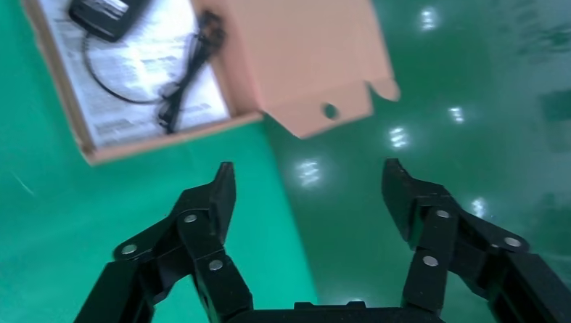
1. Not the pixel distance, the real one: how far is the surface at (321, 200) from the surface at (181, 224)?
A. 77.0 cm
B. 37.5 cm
B
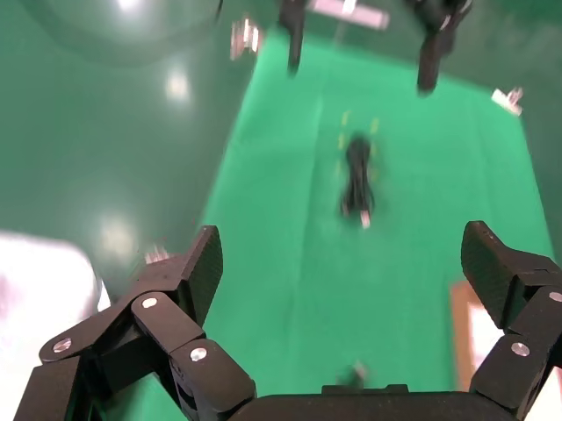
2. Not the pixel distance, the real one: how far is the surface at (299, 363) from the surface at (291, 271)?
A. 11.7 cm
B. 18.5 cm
A
